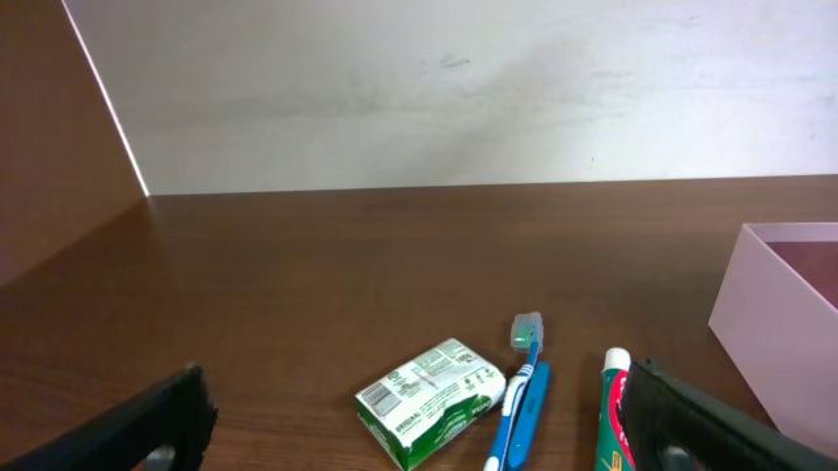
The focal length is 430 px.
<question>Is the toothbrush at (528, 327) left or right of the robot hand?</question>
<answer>Right</answer>
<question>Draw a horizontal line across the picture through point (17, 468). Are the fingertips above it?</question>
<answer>Yes</answer>
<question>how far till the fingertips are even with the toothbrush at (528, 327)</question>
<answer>Around 195 mm</answer>
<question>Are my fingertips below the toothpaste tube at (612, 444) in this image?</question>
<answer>No</answer>
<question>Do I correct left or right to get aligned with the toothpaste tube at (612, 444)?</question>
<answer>Right</answer>
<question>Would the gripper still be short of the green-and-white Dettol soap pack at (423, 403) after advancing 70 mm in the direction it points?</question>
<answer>Yes</answer>
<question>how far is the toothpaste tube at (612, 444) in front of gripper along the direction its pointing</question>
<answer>Around 93 mm</answer>
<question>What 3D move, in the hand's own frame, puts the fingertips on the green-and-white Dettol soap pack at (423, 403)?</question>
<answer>Right by 2 mm, down by 131 mm, forward by 114 mm</answer>
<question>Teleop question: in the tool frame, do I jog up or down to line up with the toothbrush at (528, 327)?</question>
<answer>Down</answer>
